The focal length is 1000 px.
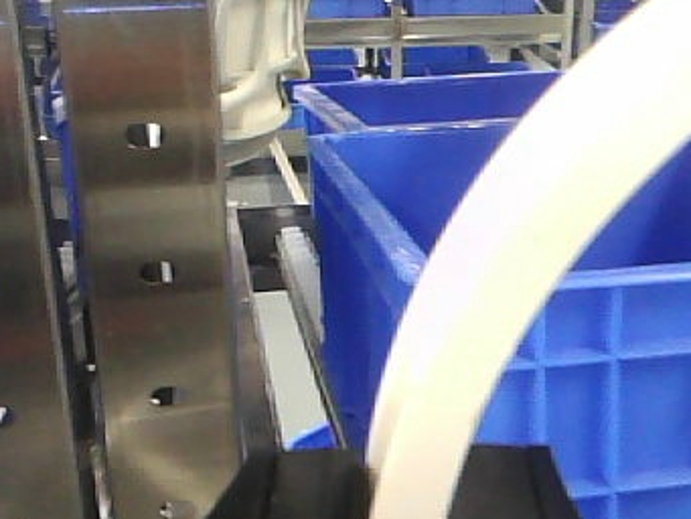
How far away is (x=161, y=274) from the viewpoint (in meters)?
0.334

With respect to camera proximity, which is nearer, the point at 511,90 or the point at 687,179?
the point at 687,179

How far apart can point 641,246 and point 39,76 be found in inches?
22.32

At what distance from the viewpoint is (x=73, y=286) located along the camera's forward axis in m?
0.340

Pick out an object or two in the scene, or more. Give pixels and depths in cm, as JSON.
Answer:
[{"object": "PVC pipe", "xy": [454, 335], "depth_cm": 9.0}]

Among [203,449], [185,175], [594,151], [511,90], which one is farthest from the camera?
[511,90]

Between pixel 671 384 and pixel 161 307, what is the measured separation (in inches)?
7.08

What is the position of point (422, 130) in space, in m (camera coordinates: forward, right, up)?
(0.729, 0.057, 0.095)

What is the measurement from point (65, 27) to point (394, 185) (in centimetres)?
44.8

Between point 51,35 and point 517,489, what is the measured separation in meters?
0.249

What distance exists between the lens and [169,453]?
1.157 feet

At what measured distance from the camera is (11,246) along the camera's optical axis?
31.4 cm

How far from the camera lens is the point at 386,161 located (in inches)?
28.73

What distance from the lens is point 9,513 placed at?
0.348 metres

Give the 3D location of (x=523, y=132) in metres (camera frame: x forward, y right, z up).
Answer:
(0.092, 0.017, 0.012)

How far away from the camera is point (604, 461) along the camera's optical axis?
1.158 feet

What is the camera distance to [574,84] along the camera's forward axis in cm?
8.8
